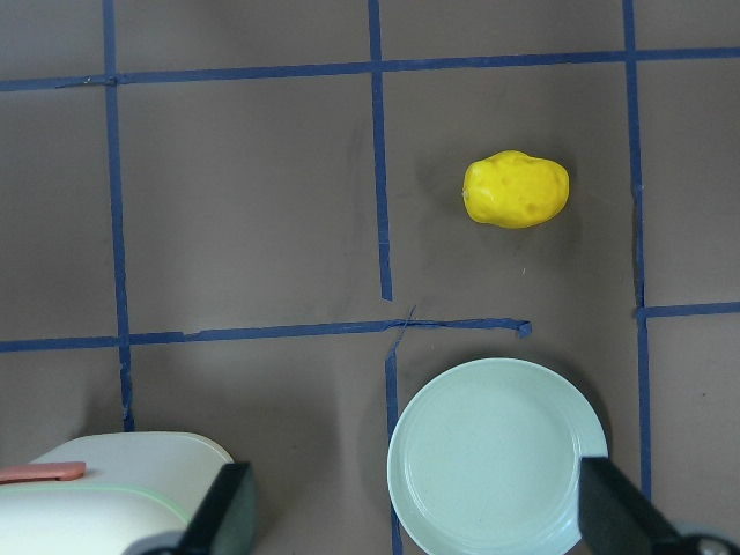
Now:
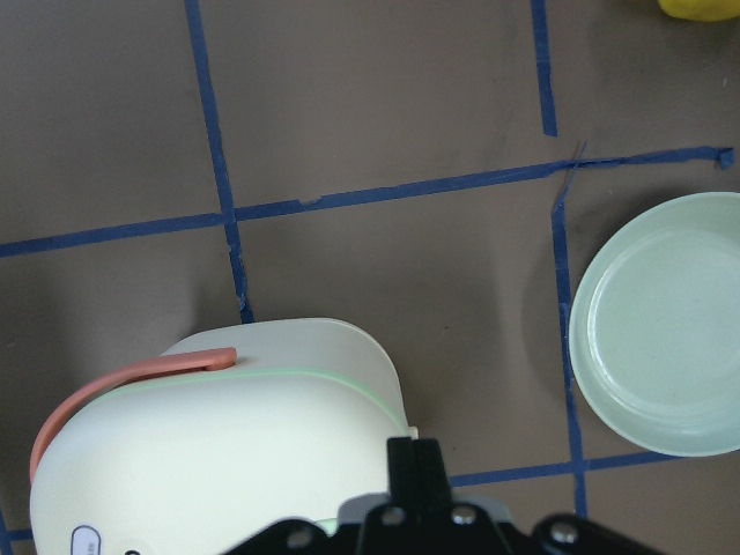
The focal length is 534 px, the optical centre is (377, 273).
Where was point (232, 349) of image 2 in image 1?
[83, 463]
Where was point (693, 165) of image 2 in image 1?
[498, 332]
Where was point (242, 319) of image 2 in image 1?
[124, 426]
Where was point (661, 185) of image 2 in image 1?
[473, 346]
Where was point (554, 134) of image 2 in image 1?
[390, 299]
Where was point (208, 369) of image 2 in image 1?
[60, 479]
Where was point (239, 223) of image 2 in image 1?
[132, 347]
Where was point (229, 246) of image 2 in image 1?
[121, 365]
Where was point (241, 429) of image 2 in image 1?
[68, 532]
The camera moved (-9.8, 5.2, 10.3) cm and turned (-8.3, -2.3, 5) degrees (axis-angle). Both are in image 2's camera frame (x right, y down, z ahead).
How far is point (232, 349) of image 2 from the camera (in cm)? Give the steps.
Same point in image 1: (83, 463)
Lens distortion: small
Corrected for the turn = (83, 463) rotated by (8.3, 2.3, -5) degrees = (135, 399)
Shift in x = 135 - 232 = -97 px
Pixels from centre = 135 - 377 = -242 px
Depth = (focal length * move right - pixels from centre * move ahead) / shift = (534 * (-9.8) - (-242) * 10.3) / (-97) = (-5233.2 - (-2492.6)) / (-97) = -2740.6 / (-97) = 28.3 cm
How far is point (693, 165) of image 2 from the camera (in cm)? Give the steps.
Same point in image 1: (498, 332)
Lens distortion: small
Corrected for the turn = (498, 332) rotated by (8.3, 2.3, -5) degrees = (522, 243)
Shift in x = 522 - 693 = -171 px
Pixels from centre = 522 - 377 = 145 px
Depth = (focal length * move right - pixels from centre * move ahead) / shift = (534 * (-9.8) - 145 * 10.3) / (-171) = (-5233.2 - 1493.5) / (-171) = -6726.7 / (-171) = 39.3 cm
